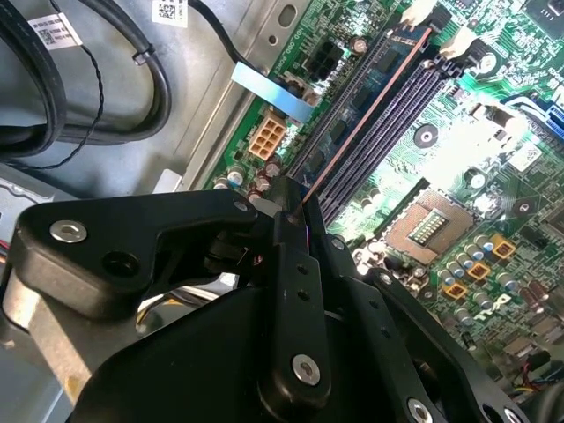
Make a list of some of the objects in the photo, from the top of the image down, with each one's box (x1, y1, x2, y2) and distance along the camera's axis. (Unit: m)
- green computer motherboard: [206, 0, 564, 380], 0.190 m
- black coiled cable: [0, 0, 172, 160], 0.154 m

